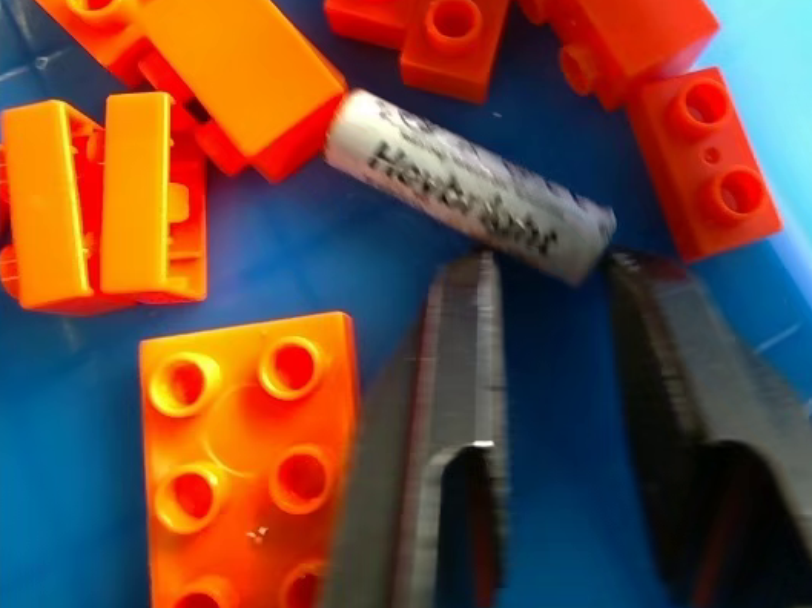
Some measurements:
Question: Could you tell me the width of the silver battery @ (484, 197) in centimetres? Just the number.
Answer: 1.3

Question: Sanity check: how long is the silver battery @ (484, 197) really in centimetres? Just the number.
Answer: 4.6

